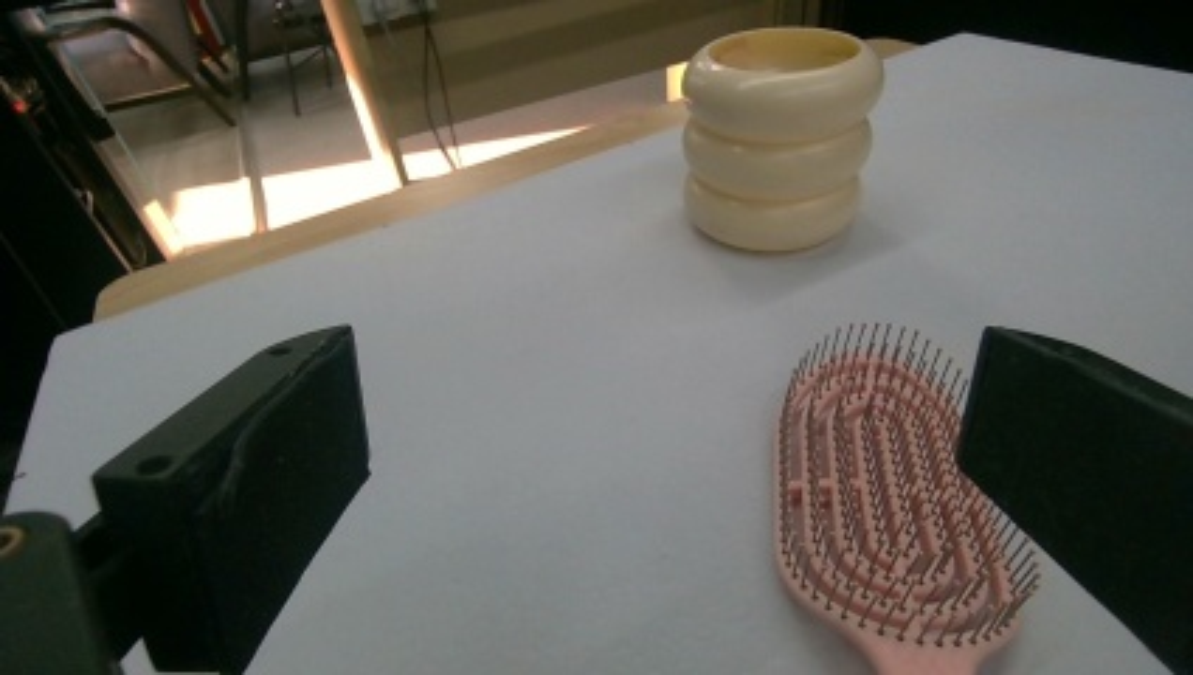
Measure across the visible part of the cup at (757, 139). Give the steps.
True size ≈ 9.7 cm
Edges: (685, 139), (870, 139)
Size in pixels = 870 − 685 = 185 px
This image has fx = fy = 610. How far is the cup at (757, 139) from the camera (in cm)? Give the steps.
Depth = focal length × true size / size in pixels = 610 × 9.7 / 185 = 32.0 cm
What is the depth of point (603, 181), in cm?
44.3
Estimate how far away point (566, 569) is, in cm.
21.6
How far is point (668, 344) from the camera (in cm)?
30.1
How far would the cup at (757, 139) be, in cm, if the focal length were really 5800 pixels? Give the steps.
Depth = focal length × true size / size in pixels = 5800 × 9.7 / 185 = 304.1 cm
